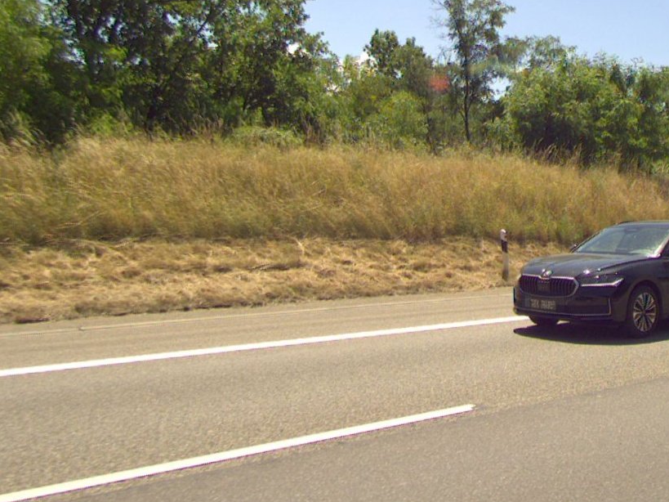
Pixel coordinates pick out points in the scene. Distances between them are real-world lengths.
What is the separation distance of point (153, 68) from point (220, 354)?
1788 cm

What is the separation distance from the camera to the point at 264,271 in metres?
14.9

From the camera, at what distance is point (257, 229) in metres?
16.2

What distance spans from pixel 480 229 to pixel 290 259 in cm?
575

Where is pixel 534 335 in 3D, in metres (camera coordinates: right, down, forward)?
(2.50, 1.01, 9.90)

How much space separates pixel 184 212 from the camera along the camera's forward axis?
1557 centimetres

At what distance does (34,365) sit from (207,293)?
190 inches

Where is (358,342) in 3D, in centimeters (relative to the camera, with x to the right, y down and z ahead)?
(30, 103, 957)

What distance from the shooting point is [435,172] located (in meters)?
20.4

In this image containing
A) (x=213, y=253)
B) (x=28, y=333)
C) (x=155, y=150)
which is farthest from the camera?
(x=155, y=150)

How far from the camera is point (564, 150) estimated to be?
2612 centimetres

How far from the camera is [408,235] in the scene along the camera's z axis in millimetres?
18120

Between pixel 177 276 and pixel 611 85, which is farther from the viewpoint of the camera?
pixel 611 85

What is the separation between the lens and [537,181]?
21912 mm

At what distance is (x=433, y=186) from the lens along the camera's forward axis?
19.6 metres

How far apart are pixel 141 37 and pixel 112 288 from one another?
1193 centimetres

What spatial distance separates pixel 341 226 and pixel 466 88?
61.9ft

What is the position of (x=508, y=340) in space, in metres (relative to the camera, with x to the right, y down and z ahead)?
(2.08, 1.03, 9.53)

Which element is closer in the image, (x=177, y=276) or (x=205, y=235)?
(x=177, y=276)

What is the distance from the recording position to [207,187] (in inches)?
639

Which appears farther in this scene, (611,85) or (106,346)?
(611,85)

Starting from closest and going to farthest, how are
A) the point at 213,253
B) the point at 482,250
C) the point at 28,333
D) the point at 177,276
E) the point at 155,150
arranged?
the point at 28,333 → the point at 177,276 → the point at 213,253 → the point at 155,150 → the point at 482,250

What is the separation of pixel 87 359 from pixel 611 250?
21.7 ft
